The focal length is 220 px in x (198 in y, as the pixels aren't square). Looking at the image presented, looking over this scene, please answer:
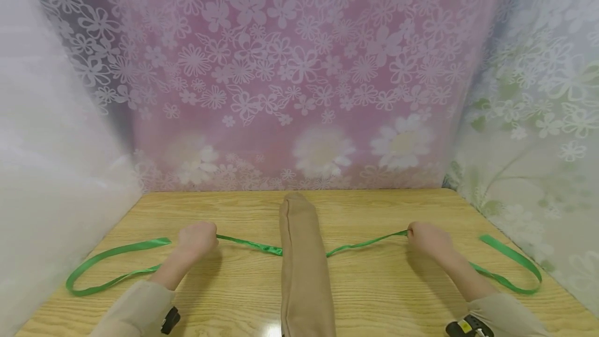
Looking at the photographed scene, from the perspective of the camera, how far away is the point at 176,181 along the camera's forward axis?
0.701 metres

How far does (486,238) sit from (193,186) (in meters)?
0.808

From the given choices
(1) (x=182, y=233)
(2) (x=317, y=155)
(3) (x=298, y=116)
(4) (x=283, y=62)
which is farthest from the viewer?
(2) (x=317, y=155)

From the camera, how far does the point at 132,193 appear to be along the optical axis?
64.5cm

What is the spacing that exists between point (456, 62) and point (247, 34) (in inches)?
18.78

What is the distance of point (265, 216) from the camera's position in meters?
0.615

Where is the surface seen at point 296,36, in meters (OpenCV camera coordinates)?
(0.007, -0.321, 0.492)

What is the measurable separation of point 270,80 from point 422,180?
56.2 centimetres

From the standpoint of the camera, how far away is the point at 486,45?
54.7 cm

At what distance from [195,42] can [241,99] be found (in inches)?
6.21

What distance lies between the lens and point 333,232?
0.569m

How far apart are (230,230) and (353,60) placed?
54.8 cm

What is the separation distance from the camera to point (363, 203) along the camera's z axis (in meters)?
0.671

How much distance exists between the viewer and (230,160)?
25.64 inches

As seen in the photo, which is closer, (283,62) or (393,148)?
(283,62)

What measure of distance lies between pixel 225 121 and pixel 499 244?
0.743 meters

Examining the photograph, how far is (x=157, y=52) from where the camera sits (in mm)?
484

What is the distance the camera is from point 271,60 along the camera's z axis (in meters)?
0.519

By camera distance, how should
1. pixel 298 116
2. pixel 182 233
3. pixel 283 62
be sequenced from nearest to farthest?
pixel 182 233
pixel 283 62
pixel 298 116

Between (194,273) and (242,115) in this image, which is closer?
(194,273)

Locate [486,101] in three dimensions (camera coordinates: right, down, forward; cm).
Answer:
(52.5, -20.2, 61.0)

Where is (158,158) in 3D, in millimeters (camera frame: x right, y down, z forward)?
(-389, -34, 649)

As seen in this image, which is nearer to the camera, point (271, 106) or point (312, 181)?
point (271, 106)
